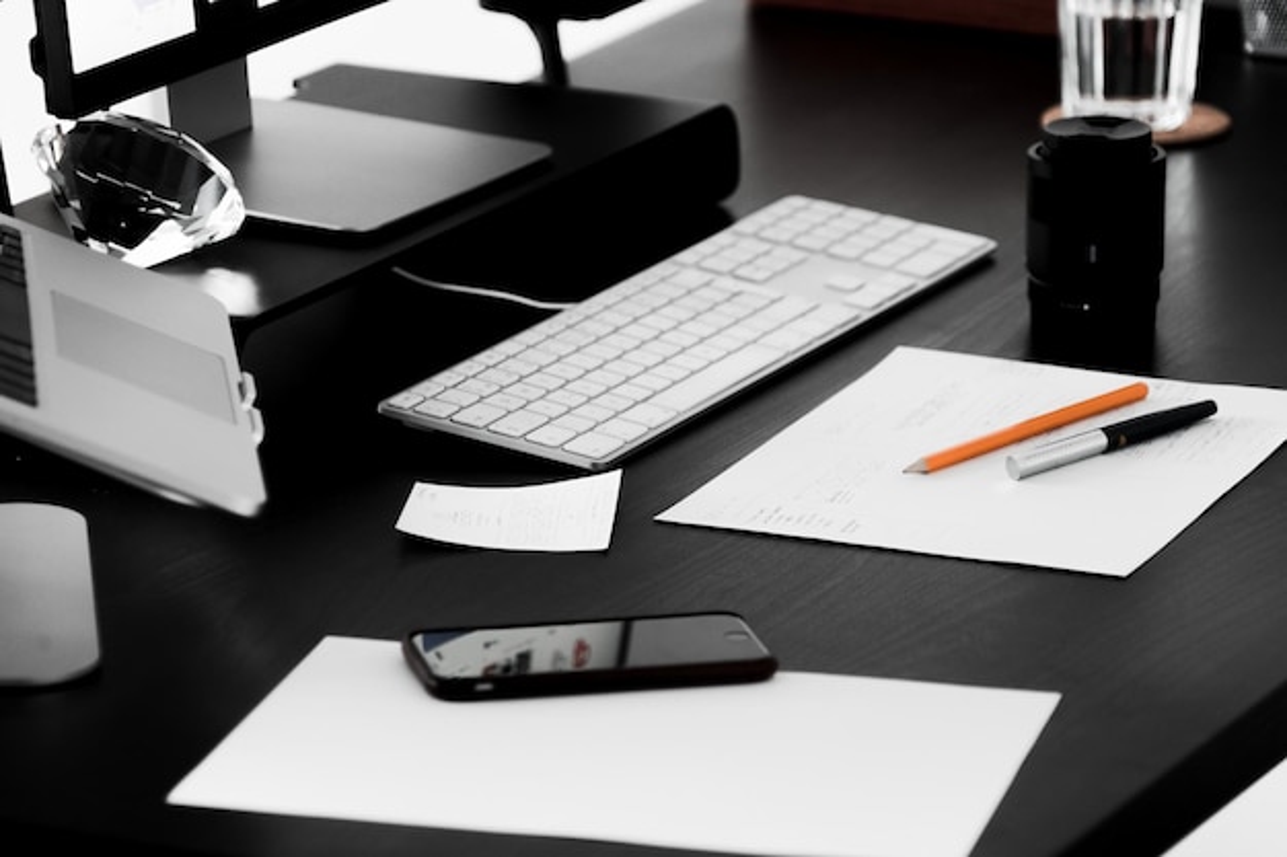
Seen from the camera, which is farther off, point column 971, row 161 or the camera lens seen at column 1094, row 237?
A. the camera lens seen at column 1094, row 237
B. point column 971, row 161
B. point column 971, row 161
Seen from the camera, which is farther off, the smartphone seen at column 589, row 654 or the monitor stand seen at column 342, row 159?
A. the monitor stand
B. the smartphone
A. the monitor stand
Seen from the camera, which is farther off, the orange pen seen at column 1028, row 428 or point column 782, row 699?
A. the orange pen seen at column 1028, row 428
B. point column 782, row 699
A. the orange pen seen at column 1028, row 428
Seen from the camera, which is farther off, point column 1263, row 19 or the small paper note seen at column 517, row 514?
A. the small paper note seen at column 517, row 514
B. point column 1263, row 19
B. point column 1263, row 19
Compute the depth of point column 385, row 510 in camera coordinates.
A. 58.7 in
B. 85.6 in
A. 58.7 in
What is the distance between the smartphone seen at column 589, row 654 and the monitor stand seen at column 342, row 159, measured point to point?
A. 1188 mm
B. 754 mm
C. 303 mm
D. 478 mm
D. 478 mm
